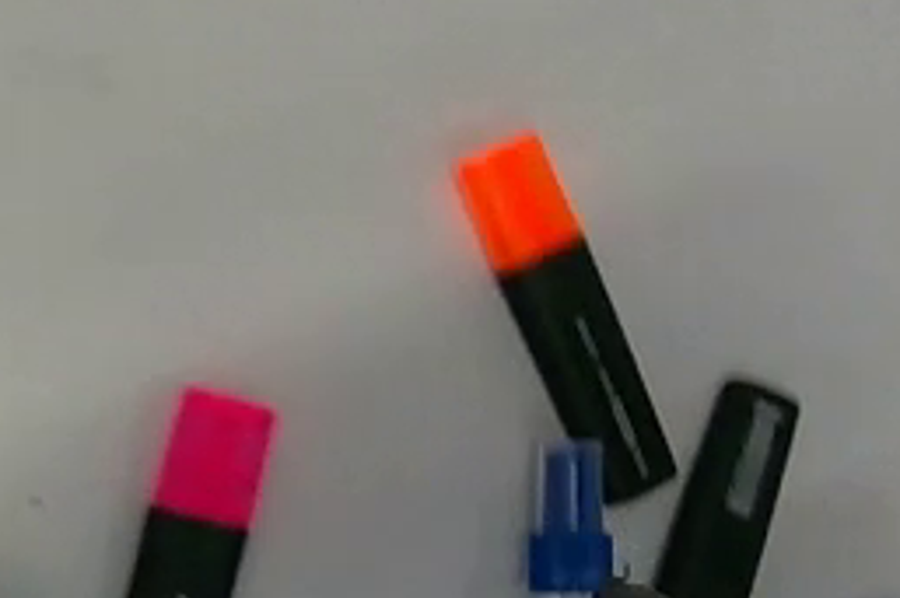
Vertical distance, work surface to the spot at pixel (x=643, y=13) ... 0.0 cm.
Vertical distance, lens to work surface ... 36.1 cm.
